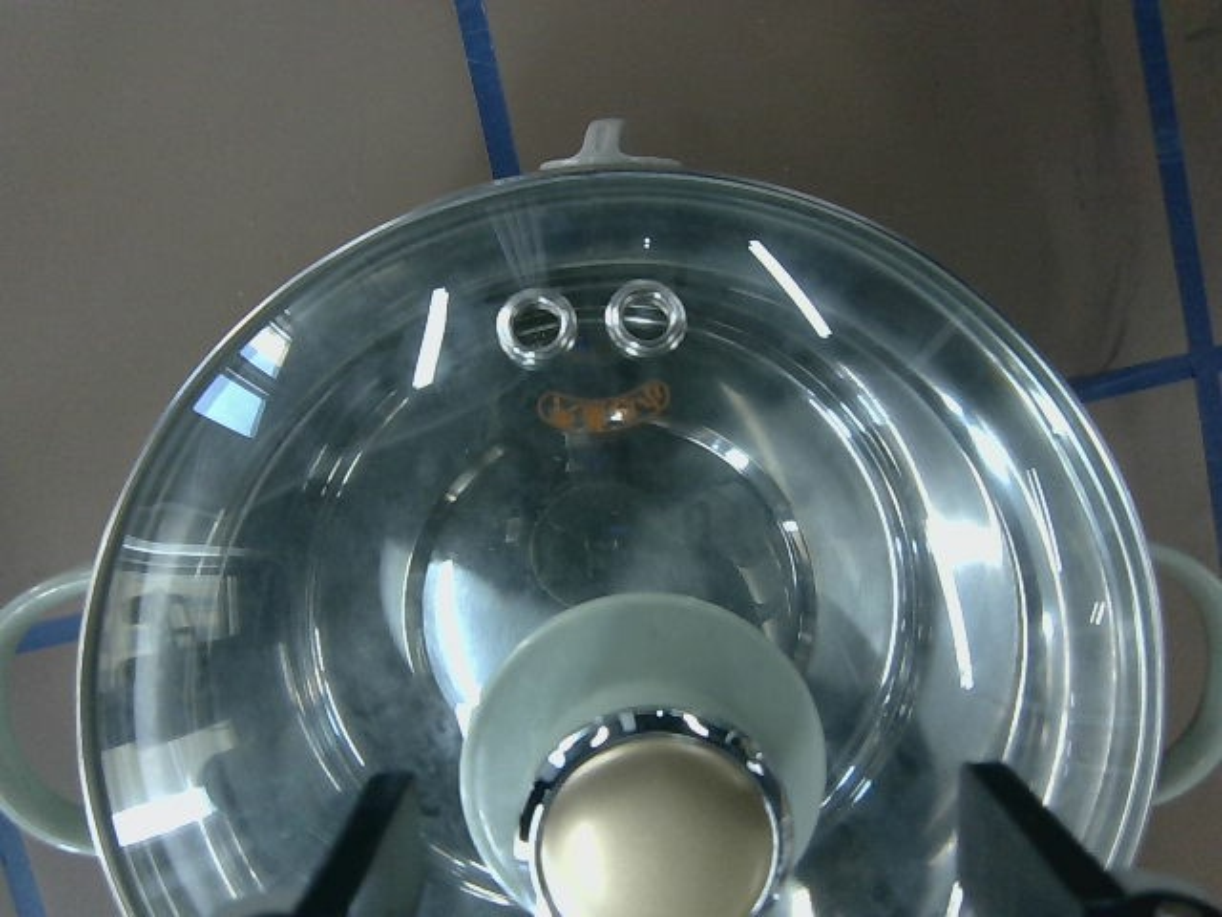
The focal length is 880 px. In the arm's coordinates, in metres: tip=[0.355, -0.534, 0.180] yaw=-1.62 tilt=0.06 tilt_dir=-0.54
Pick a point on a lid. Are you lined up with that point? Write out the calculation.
Lid: at (638, 459)
Going straight down, the gripper lands at: (682, 784)
Error right in the image ≈ -0.002 m
Error up in the image ≈ 0.054 m
Image right, in the arm's axes = (cos(yaw), sin(yaw)) = (cos(-1.62), sin(-1.62)) = (-0.049, -0.999)
Image up, in the arm's axes = (-sin(yaw), cos(yaw)) = (0.999, -0.049)
Move = error right × image right + error up × image up = -0.002 × (-0.049, -0.999) + 0.054 × (0.999, -0.049) = (0.054, -0.001) m
New position = tip + move = (0.355, -0.534) + (0.054, -0.001) = (0.409, -0.535) m
Length of the move = √(0.054² + (-0.001)²) = 0.054 m
Lined up (within 0.02 m)? 0.054 ≥ 0.02, so no
